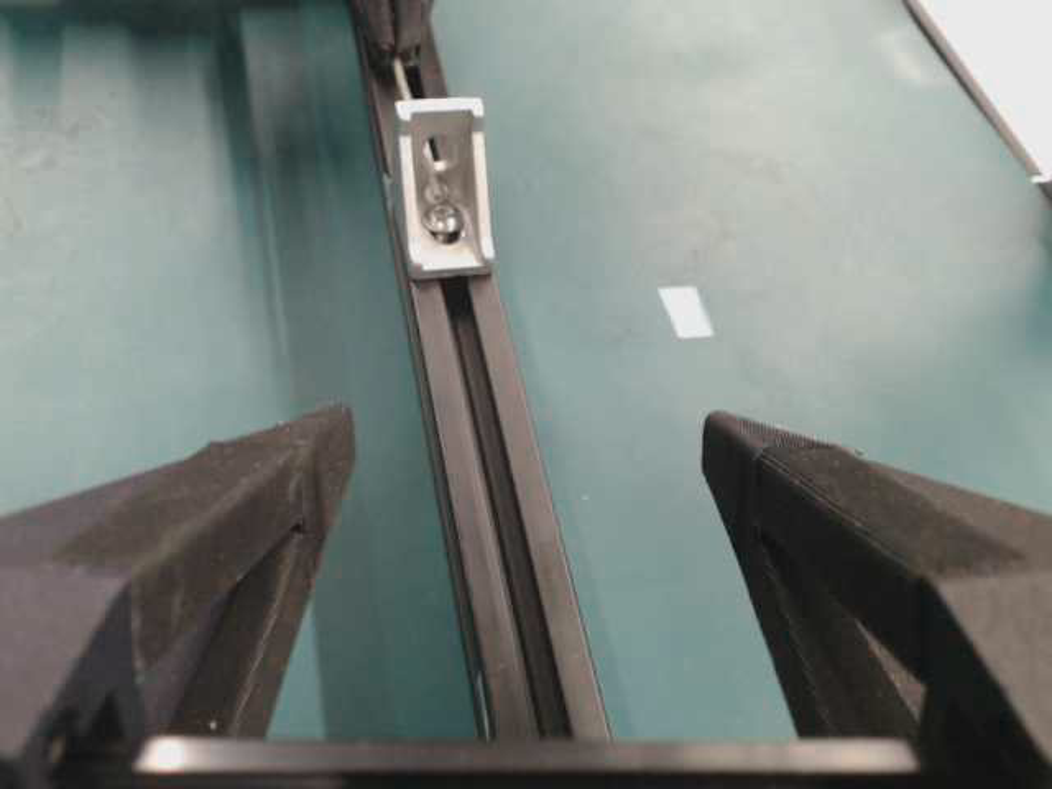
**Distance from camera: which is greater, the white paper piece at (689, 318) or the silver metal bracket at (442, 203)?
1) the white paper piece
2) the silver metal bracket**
1) the white paper piece

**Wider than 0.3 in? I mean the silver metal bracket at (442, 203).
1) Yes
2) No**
1) Yes

